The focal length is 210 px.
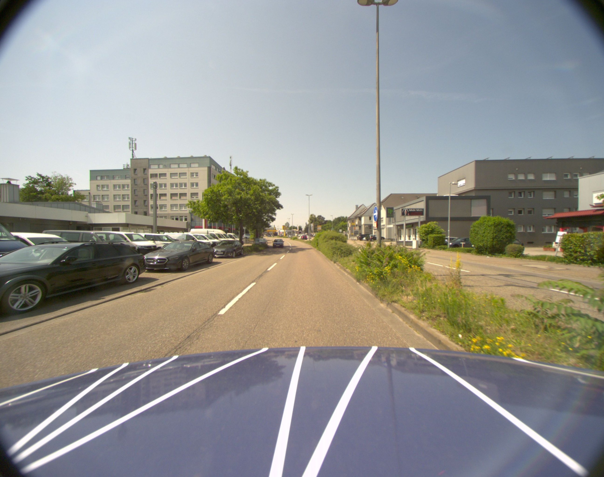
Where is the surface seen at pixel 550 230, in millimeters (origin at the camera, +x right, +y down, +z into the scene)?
(40702, -1749, 34902)

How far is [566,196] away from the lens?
113ft

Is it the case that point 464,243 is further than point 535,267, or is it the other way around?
point 464,243

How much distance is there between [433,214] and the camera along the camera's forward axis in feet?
106

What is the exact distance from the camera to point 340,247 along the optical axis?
14032 millimetres

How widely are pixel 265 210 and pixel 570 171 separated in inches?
1945

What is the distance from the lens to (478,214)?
32.1 m

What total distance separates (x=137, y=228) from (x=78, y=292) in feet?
86.9

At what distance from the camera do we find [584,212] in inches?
899

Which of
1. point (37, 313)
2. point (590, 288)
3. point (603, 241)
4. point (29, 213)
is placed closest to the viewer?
point (37, 313)

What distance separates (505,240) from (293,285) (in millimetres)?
16935

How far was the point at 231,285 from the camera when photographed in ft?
25.7

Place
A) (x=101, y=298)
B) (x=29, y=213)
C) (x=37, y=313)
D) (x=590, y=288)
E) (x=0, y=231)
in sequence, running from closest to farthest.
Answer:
1. (x=37, y=313)
2. (x=101, y=298)
3. (x=590, y=288)
4. (x=0, y=231)
5. (x=29, y=213)

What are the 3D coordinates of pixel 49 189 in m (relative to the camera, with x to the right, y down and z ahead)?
(-57.69, -11.71, 48.26)

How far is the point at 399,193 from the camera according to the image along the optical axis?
56632 millimetres

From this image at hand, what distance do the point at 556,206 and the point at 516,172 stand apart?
840 cm

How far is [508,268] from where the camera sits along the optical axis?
37.0 ft

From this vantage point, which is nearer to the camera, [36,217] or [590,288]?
[590,288]

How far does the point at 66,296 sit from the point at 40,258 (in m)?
1.21

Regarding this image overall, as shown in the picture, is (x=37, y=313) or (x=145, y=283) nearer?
(x=37, y=313)

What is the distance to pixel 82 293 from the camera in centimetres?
586

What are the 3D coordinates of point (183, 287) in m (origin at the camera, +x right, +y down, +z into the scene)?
(-4.32, 1.69, 7.63)

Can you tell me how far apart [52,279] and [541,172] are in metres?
54.8
